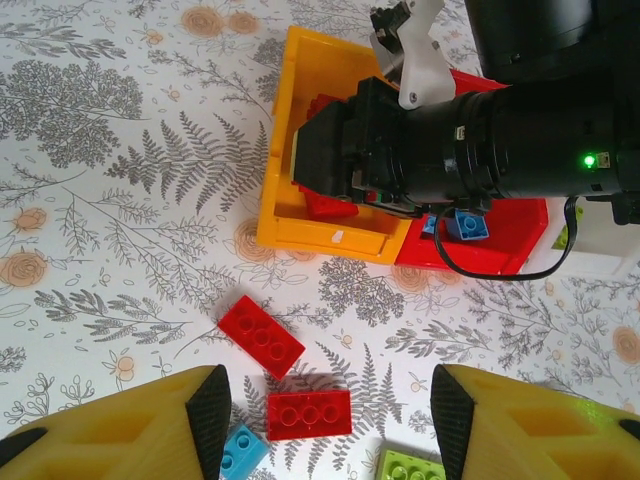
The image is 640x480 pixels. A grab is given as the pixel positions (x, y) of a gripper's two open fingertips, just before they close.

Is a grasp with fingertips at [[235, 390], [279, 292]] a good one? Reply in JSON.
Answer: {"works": true}

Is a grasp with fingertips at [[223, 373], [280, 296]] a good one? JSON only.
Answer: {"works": true}

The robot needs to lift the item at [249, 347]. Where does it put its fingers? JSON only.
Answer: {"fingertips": [[235, 365], [281, 313]]}

